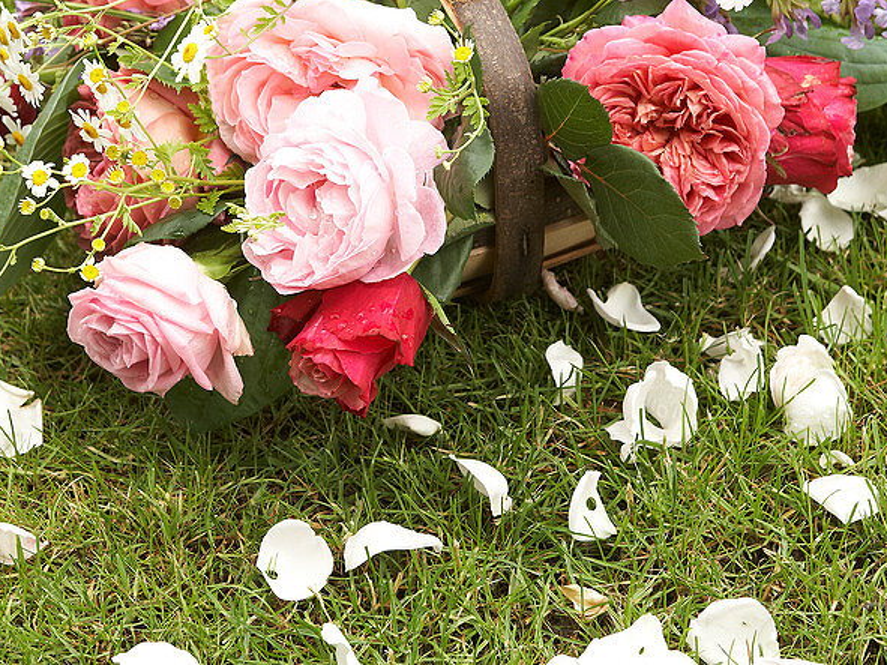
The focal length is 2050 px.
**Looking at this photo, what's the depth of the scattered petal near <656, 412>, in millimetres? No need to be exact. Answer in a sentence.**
The range from the camera to the scattered petal near <656, 412> is 872 mm.

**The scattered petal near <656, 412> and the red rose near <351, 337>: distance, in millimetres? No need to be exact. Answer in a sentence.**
The estimated distance from the red rose near <351, 337> to the scattered petal near <656, 412> is 155 mm.

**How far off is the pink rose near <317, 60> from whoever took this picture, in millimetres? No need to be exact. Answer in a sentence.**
Along the camera's viewing axis, the pink rose near <317, 60> is 810 mm out.

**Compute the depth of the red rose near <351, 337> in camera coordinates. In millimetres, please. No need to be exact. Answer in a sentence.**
The image puts the red rose near <351, 337> at a depth of 790 mm.

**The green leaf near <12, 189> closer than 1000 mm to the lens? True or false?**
True.

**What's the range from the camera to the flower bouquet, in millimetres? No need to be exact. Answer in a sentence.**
The flower bouquet is at a depth of 818 mm.

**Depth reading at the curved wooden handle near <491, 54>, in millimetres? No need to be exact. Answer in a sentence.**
The estimated depth of the curved wooden handle near <491, 54> from the camera is 814 mm.

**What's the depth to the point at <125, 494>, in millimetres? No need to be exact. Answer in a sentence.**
The camera depth at the point at <125, 494> is 863 mm.

